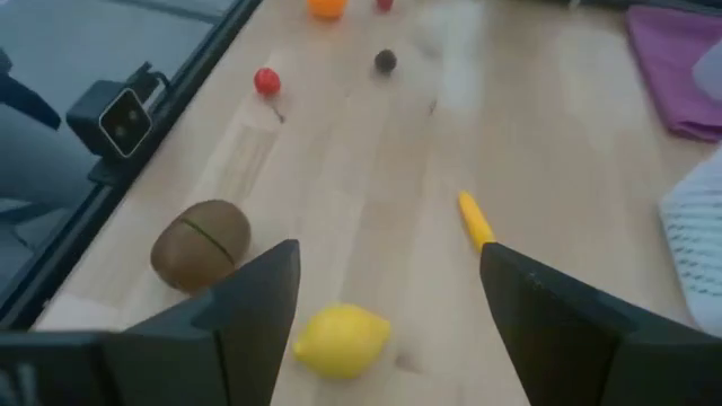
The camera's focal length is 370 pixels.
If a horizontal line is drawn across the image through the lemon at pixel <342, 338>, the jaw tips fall above it.
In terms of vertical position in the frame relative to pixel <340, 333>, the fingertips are further up.
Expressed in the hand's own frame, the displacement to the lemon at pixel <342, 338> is 1 inch left, 4 inches down and 3 inches forward.
